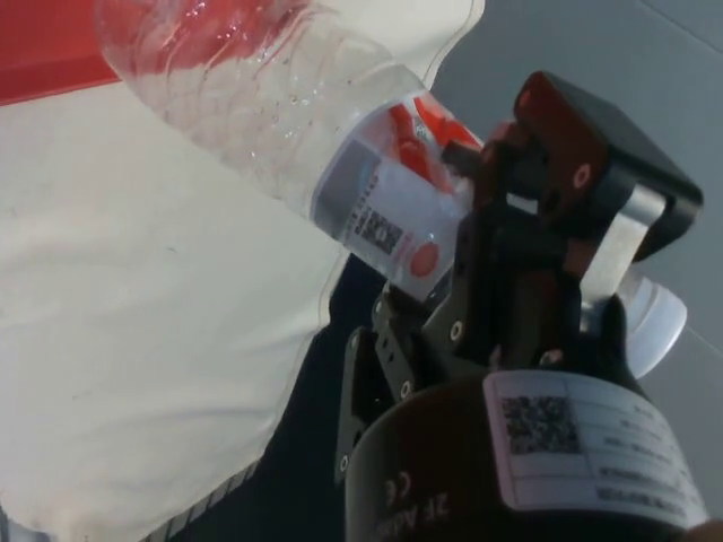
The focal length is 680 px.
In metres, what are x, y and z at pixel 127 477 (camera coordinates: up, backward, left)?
(-0.217, -0.776, 0.265)

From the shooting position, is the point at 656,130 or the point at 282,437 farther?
the point at 282,437

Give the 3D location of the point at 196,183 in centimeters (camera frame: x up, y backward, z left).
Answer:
(7.2, -49.4, 12.0)

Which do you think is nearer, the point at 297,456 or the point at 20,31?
the point at 20,31

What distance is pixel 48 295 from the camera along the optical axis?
1.508 feet

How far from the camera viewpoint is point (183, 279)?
0.570 metres

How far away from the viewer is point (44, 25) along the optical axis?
1.041ft

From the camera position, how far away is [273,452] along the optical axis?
3.924 ft

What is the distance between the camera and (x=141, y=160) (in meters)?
0.437

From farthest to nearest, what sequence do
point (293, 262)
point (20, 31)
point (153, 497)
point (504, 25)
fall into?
point (504, 25)
point (153, 497)
point (293, 262)
point (20, 31)

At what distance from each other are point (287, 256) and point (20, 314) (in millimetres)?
282

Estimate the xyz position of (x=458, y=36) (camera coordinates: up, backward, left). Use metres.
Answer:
(0.217, -0.607, -0.083)

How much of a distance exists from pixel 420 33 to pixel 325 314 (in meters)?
0.402

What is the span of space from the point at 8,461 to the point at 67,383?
3.42 inches

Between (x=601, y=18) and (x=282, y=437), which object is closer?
(x=601, y=18)

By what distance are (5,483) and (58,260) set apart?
10.09 inches

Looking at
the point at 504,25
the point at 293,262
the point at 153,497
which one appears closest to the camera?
the point at 293,262

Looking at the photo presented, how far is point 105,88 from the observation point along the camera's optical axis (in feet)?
1.230

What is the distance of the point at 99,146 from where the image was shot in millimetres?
402

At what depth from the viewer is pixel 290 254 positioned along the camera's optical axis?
2.259 feet

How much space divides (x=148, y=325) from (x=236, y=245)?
100mm

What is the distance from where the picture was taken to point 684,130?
97.7cm

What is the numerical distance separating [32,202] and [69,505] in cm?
43.6
